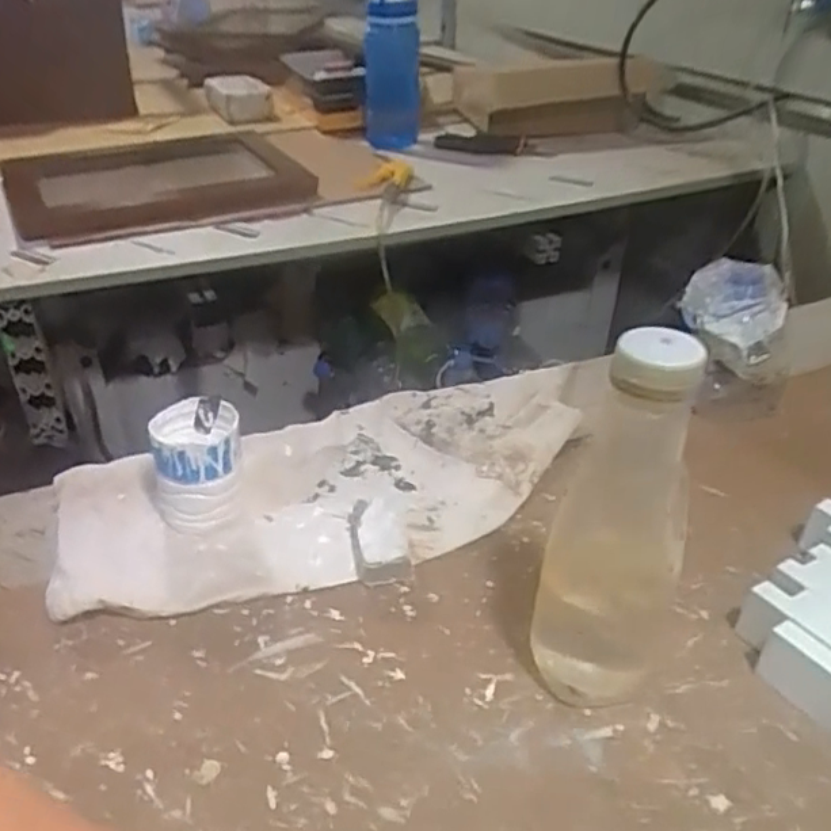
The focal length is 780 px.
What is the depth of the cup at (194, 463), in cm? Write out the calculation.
Edges: (195, 396), (195, 532)
Physical span: about 10.3 cm
Span in pixels = 532 - 396 = 136 px
Depth = focal length * physical span / span in pixels = 780 * 10.3 / 136 = 59.1 cm
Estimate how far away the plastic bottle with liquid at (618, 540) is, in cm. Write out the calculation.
Edges: (671, 329), (577, 705)
Physical span: about 21.0 cm
Span in pixels = sqrt((671 - 577)^2 + (705 - 329)^2) = 388 px
Depth = focal length * physical span / span in pixels = 780 * 21.0 / 388 = 42.2 cm
